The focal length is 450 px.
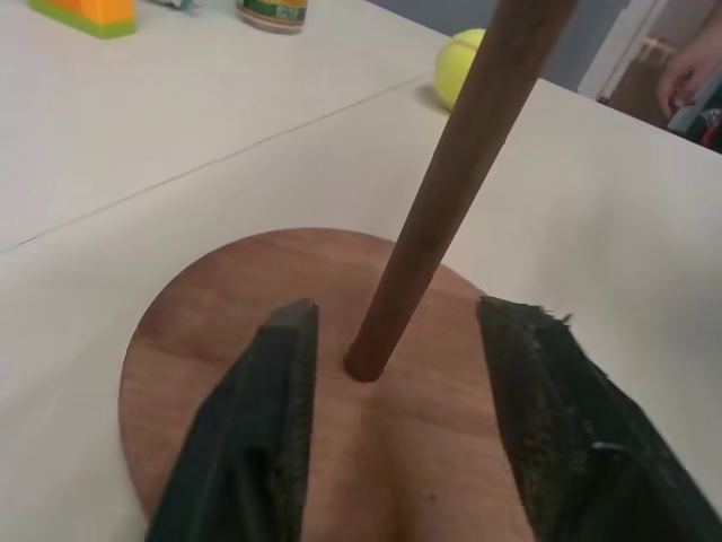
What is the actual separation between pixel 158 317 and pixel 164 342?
0.033ft

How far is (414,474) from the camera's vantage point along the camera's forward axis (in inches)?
4.80

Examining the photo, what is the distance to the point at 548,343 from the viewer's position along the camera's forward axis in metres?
0.074

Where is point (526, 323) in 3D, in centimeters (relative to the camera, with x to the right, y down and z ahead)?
(3.0, 0.9, 8.0)

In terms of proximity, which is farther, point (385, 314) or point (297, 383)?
point (385, 314)

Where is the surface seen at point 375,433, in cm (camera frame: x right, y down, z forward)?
(0.4, 4.6, 12.8)

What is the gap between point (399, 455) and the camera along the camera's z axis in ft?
0.409

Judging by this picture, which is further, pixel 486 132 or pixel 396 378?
pixel 396 378

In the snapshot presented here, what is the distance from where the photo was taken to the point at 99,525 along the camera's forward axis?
0.106m

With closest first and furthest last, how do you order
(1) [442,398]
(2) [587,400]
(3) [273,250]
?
1. (2) [587,400]
2. (1) [442,398]
3. (3) [273,250]

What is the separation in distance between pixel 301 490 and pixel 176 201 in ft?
0.532

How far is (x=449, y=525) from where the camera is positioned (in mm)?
114

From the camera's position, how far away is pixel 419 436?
0.130 metres

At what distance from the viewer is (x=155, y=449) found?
0.111m

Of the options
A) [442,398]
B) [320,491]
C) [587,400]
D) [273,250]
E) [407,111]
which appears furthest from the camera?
[407,111]

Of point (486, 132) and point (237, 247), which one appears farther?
point (237, 247)

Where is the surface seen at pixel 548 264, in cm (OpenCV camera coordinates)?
(10.3, -0.5, 24.2)

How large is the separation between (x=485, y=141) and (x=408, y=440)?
0.086 metres

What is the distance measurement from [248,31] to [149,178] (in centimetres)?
26.8

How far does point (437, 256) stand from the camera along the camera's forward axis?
0.347 feet

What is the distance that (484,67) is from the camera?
0.257 ft

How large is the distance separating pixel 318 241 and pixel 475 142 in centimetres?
10.8
